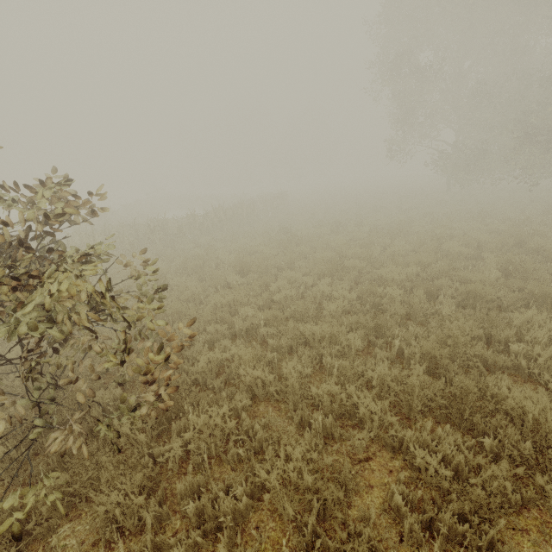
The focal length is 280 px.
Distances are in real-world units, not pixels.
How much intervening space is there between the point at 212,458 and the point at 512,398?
4.01 m

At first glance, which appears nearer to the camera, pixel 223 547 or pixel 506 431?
pixel 223 547

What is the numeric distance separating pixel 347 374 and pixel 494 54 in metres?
26.8

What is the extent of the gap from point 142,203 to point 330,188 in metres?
29.5

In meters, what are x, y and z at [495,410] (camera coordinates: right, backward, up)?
(2.74, -3.45, -1.69)

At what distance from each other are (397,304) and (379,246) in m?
5.69

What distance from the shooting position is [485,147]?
20.5m

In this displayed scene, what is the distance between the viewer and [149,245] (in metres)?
14.6

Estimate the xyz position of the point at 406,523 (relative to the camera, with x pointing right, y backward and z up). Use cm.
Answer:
(127, -269, -242)

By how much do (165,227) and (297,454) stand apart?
15.2 m

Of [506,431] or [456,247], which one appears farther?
[456,247]

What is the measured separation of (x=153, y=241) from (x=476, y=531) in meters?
15.2

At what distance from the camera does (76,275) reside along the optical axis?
2.74 metres

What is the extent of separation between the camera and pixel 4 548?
2814mm

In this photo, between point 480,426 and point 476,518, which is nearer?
point 476,518

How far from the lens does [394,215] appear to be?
58.1ft

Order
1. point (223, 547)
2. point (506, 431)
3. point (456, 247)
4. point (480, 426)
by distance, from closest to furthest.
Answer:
1. point (223, 547)
2. point (506, 431)
3. point (480, 426)
4. point (456, 247)

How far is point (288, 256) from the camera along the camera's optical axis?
33.6 feet

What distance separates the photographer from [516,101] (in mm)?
17656

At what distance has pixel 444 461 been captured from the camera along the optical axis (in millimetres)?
3164

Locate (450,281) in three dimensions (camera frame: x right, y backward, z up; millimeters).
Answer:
(4598, -7266, -148)

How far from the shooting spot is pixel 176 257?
12688 mm

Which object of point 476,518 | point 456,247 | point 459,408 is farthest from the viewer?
point 456,247
